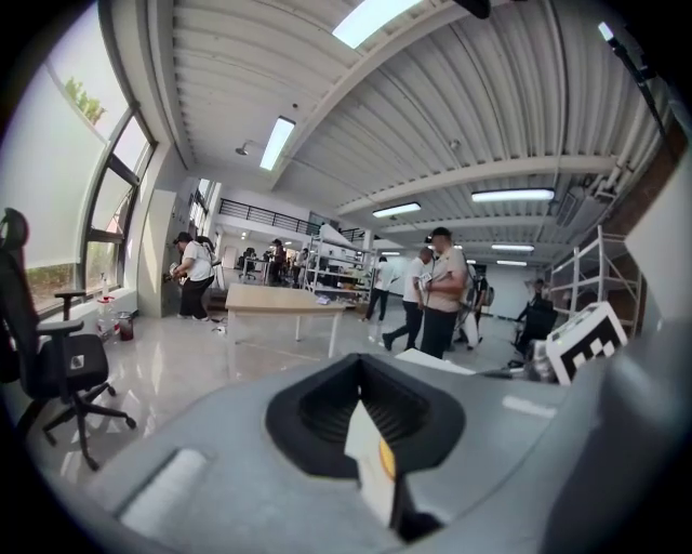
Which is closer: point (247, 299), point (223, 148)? point (247, 299)
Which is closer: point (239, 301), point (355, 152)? point (239, 301)
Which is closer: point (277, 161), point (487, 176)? point (487, 176)
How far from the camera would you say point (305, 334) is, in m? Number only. 2.21
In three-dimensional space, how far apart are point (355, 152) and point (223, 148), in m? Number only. 2.11
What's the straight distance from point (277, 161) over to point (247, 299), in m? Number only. 2.29
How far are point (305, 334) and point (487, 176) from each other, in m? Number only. 3.26
